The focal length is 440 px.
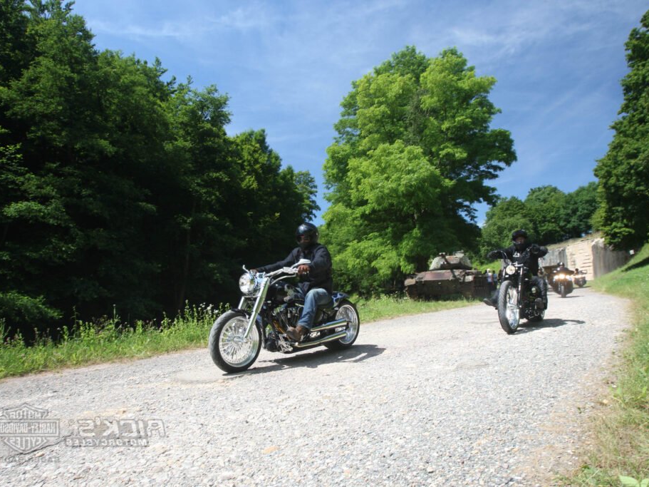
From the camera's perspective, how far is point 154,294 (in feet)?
70.2

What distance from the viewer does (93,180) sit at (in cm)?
1835

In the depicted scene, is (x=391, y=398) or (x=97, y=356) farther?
(x=97, y=356)

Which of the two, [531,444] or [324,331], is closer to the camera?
[531,444]

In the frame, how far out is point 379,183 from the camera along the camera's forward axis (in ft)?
58.8

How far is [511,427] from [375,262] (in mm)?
17125

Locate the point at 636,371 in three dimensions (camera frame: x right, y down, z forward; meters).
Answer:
(2.40, 0.99, 3.36)

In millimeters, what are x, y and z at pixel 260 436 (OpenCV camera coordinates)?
(-427, 1284, 2937)

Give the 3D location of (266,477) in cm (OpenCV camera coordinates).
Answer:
(-31, 123, 232)

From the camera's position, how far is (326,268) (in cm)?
572

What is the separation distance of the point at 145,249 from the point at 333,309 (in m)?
19.7

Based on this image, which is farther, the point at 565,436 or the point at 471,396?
the point at 471,396

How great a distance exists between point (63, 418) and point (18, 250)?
14.3 metres

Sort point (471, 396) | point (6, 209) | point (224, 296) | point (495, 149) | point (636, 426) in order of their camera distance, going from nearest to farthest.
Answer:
point (636, 426)
point (471, 396)
point (6, 209)
point (495, 149)
point (224, 296)

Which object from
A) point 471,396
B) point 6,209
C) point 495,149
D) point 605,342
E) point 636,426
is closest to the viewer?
point 636,426

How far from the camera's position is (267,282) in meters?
5.26

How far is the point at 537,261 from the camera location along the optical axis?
25.6ft

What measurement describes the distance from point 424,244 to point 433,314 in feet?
23.5

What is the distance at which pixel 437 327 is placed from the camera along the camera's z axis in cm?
805

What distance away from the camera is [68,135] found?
17.1 metres

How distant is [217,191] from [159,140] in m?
4.45

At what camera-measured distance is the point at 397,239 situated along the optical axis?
2011 cm

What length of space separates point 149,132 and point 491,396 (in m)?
22.5
